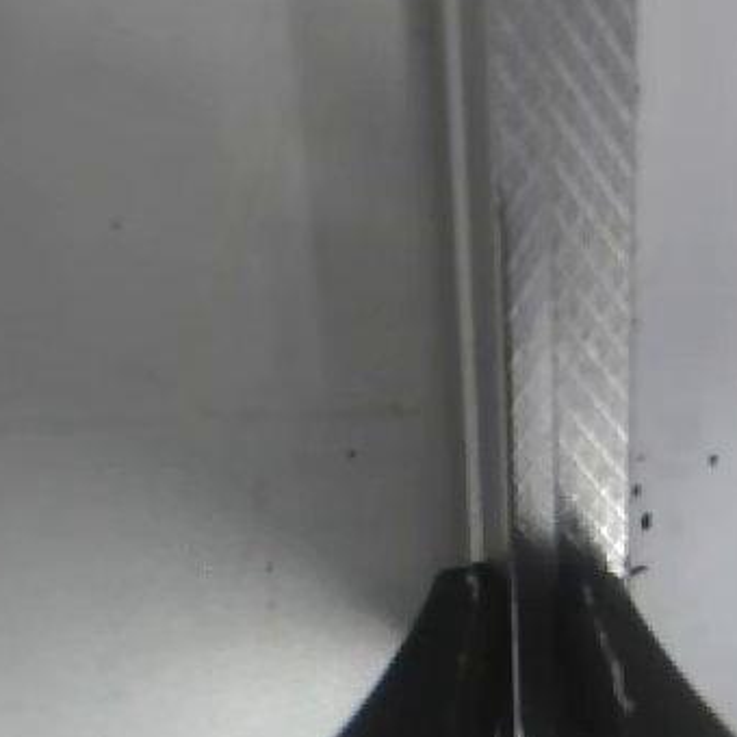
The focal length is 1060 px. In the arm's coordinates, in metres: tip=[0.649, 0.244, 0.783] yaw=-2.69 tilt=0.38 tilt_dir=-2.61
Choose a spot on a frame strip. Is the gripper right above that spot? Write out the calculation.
Frame strip: at (564, 211)
Going straight down, the gripper lands at: (486, 615)
Gap right in the picture ≈ 0.006 m
Gap up in the picture ≈ 0.049 m
Picture right, in the arm's axes = (cos(yaw), sin(yaw)) = (cos(-2.69), sin(-2.69)) = (-0.900, -0.436)
Picture up, in the arm's axes = (-sin(yaw), cos(yaw)) = (0.436, -0.900)
Move = gap right × picture right + gap up × picture up = 0.006 × (-0.900, -0.436) + 0.049 × (0.436, -0.900) = (0.016, -0.047) m
Target = tip + move = (0.649, 0.244) + (0.016, -0.047) = (0.665, 0.197) m
Length of the move = √(0.016² + (-0.047)²) = 0.050 m
Lined up (within 0.02 m)? 0.050 ≥ 0.02, so no
